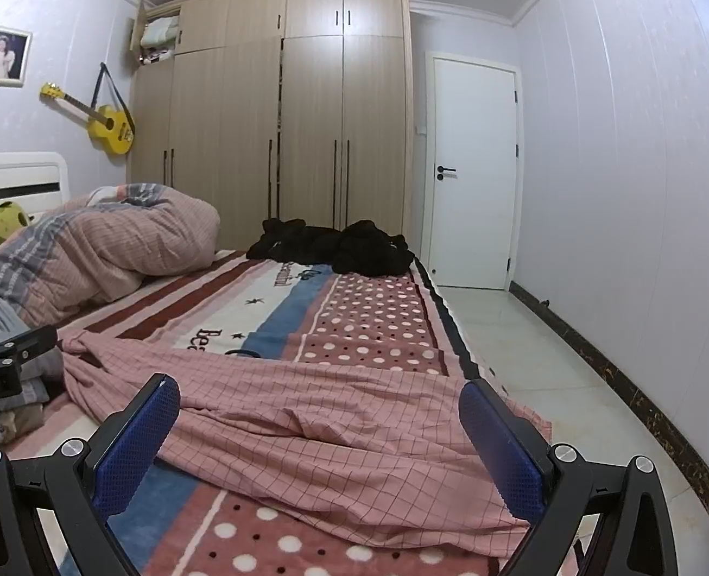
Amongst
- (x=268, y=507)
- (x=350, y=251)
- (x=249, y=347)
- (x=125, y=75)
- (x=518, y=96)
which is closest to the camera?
(x=268, y=507)

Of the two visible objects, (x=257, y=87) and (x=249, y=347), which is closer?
(x=249, y=347)

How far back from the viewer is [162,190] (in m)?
1.03

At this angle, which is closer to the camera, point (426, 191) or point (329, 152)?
point (329, 152)

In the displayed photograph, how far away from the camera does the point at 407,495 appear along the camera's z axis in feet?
0.81

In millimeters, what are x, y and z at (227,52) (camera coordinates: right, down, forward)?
(-867, -1708, 1839)

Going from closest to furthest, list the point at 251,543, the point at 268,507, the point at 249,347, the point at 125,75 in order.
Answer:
the point at 251,543 < the point at 268,507 < the point at 249,347 < the point at 125,75

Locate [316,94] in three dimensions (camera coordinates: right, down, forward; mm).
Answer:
(-224, -1285, 1941)

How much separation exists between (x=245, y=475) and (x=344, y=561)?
0.13 meters

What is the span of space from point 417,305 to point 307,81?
1.83 metres

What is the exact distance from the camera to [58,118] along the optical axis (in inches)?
50.24

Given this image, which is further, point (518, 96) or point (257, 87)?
point (518, 96)

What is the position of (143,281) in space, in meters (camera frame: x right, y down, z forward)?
(-0.712, -0.020, 0.969)

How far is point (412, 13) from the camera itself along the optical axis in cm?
218.3

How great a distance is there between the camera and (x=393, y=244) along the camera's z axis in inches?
48.26

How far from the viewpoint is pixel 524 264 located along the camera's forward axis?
8.616 ft

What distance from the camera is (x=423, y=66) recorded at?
2348 mm

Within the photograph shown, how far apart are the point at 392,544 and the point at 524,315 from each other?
2450mm

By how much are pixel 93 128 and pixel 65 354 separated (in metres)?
2.10

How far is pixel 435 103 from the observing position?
96.38 inches

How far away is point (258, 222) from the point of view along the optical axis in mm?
2207

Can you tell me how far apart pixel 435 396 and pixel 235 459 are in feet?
0.92

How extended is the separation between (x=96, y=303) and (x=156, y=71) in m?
2.23
